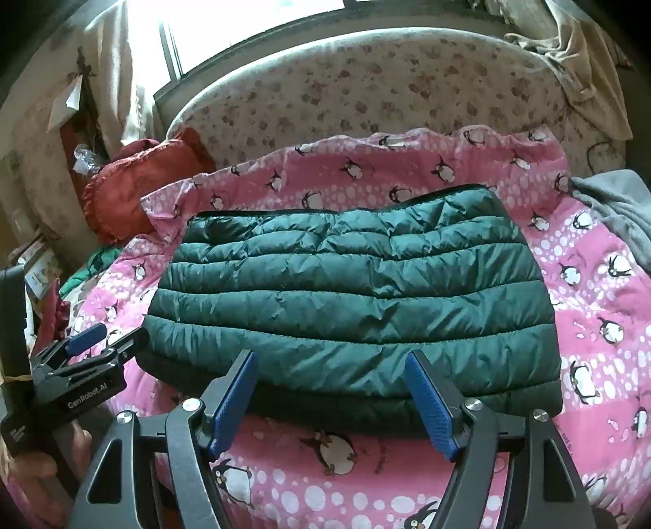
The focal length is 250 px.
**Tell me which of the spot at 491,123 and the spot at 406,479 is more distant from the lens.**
spot at 491,123

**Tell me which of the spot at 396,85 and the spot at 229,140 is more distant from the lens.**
spot at 229,140

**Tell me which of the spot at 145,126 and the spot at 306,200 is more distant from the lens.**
spot at 145,126

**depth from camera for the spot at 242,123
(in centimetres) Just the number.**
51.7

